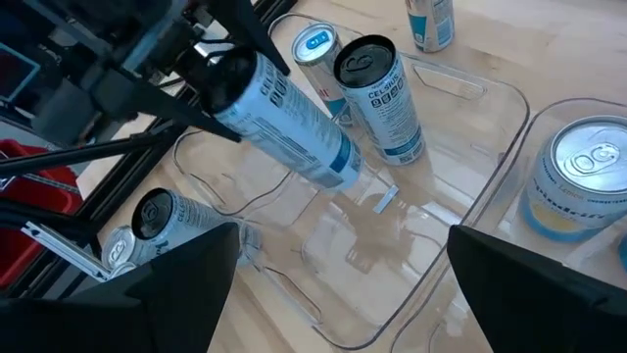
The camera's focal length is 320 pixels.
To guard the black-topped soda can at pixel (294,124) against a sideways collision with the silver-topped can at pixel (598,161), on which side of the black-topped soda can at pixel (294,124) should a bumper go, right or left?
right
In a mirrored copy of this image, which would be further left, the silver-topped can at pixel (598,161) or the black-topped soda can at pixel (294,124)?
the silver-topped can
